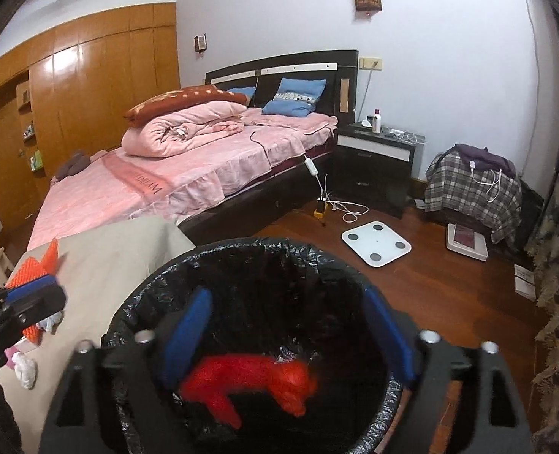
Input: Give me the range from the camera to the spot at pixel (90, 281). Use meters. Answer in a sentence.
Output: The spot at pixel (90, 281) has a depth from the camera of 0.308 meters.
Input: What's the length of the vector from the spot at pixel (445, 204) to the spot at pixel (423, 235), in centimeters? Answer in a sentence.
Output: The vector from the spot at pixel (445, 204) to the spot at pixel (423, 235) has a length of 22.6 centimeters.
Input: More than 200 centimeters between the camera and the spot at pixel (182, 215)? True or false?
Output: false
